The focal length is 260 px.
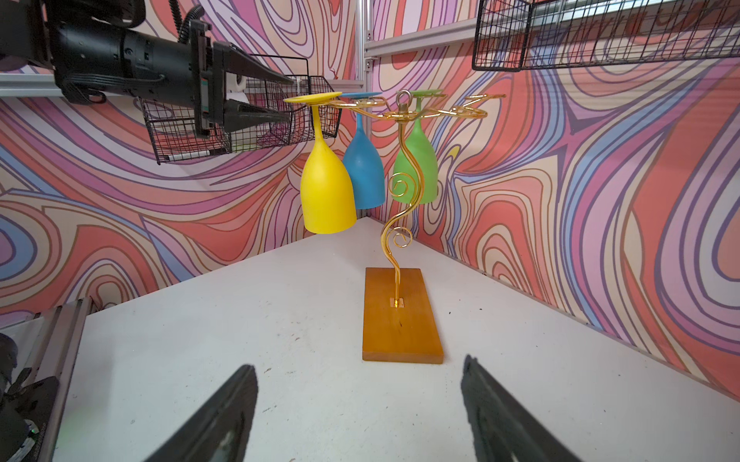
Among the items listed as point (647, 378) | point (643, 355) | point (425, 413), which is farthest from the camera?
point (643, 355)

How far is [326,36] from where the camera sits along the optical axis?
670mm

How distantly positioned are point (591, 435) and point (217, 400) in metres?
0.433

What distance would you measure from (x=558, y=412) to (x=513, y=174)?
38.5 centimetres

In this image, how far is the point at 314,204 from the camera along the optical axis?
1.176ft

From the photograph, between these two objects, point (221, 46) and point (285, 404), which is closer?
point (221, 46)

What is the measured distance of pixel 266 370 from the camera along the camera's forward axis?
0.386m

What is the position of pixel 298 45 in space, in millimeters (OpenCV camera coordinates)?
(-138, -426, 635)

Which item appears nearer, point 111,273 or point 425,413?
point 425,413

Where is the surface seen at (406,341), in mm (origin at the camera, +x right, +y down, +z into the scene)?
(80, 162, 400)

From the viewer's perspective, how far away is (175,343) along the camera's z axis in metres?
0.431

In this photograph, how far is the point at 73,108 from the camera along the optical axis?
0.457m

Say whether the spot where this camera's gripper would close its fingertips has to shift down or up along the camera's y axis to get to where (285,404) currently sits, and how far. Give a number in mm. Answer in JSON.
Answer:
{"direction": "down", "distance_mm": 165}

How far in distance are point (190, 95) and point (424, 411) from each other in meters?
0.434

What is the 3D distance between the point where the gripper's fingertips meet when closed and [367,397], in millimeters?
301

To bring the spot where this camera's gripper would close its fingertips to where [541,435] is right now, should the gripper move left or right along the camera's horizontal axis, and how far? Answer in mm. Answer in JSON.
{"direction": "right", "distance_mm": 45}

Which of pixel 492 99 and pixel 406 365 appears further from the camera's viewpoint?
pixel 492 99

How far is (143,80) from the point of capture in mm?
243

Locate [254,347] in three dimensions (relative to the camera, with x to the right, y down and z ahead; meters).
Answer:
(-0.163, 0.178, 0.422)

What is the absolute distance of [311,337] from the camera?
17.24 inches

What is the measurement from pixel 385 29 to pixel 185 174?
605mm

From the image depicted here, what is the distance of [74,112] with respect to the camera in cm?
45.9

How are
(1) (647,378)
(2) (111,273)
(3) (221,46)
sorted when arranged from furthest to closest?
(2) (111,273), (1) (647,378), (3) (221,46)

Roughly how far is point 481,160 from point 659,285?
34.0 cm

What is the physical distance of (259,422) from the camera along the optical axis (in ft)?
1.060

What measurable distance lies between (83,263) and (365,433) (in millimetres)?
620

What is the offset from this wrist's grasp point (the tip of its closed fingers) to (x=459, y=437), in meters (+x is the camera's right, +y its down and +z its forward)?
(0.125, 0.179, 0.210)
